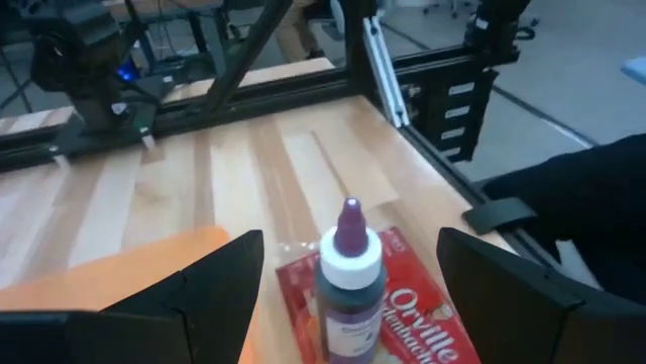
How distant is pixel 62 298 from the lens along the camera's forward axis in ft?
0.656

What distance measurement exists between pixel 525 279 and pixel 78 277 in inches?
9.35

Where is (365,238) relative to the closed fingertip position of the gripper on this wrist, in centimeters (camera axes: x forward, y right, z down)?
(3.3, 0.8, 0.4)

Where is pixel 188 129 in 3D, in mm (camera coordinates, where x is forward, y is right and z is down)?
(453, -191, -77)

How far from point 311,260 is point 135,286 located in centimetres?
12.1

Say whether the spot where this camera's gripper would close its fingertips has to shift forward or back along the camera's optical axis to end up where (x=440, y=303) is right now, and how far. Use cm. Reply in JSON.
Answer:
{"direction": "forward", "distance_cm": 10.8}

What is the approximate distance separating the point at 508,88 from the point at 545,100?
0.261 m

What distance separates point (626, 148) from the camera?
1.831 feet

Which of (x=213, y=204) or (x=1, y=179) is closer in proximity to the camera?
(x=213, y=204)

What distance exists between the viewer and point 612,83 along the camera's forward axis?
2218 millimetres

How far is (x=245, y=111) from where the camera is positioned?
18.29 inches

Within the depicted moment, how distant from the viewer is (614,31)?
2942 mm

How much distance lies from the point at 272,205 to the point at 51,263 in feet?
0.667

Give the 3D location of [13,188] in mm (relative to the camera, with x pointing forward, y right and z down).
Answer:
(388, -374, 4)

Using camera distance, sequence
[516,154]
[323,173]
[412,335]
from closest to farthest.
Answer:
[412,335] → [323,173] → [516,154]

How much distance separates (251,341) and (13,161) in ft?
1.384

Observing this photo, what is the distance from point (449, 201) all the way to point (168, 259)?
9.58 inches

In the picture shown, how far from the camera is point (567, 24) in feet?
10.576

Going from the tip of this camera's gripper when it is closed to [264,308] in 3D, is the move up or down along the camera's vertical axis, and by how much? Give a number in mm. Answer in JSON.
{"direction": "down", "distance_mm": 73}

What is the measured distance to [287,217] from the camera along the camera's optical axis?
312 millimetres

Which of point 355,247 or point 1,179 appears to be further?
point 1,179

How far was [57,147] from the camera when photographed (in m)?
0.405

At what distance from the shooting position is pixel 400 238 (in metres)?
0.263

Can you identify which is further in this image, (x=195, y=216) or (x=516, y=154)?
(x=516, y=154)

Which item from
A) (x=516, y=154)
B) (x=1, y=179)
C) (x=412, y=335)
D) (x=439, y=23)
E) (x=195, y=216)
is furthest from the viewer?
(x=439, y=23)

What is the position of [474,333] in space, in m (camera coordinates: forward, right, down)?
(0.086, 0.040, 0.039)

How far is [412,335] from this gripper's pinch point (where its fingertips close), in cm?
12.9
